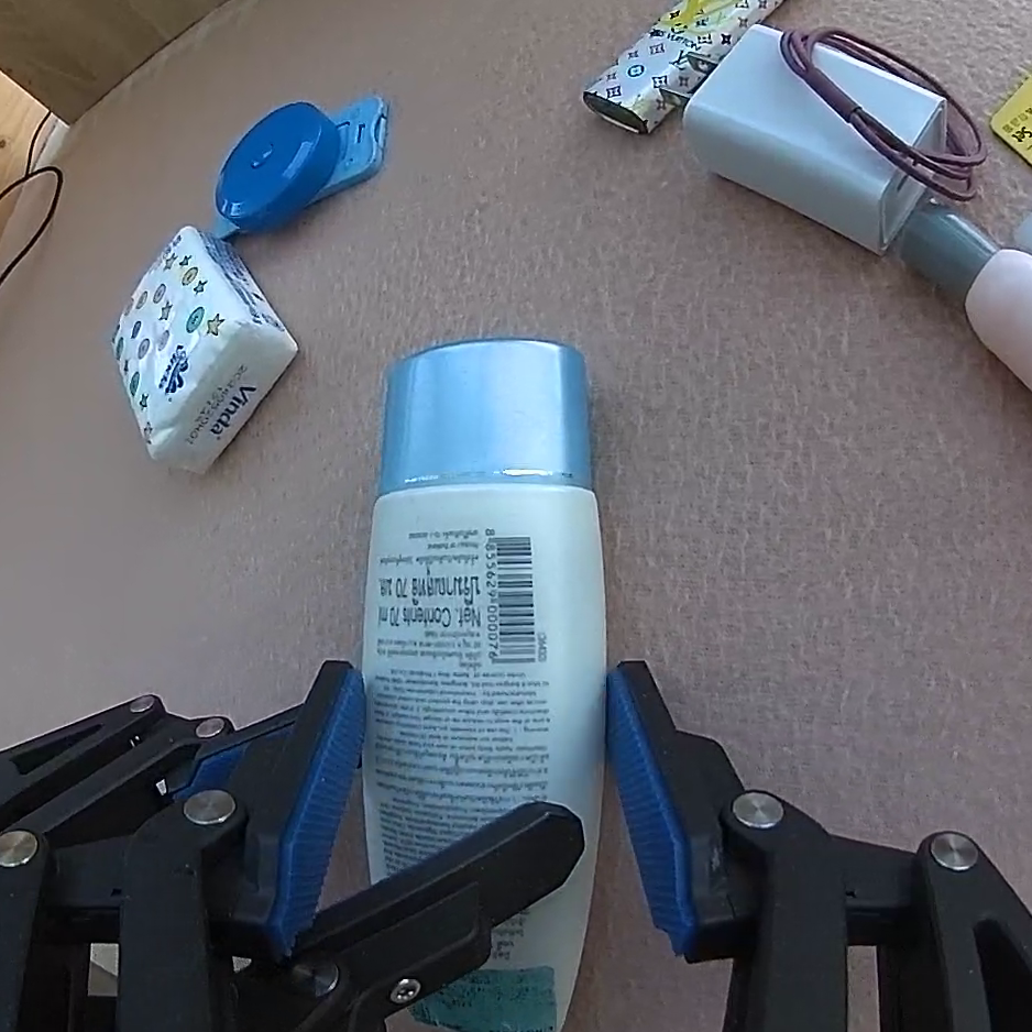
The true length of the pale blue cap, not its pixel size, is 4.0 cm.
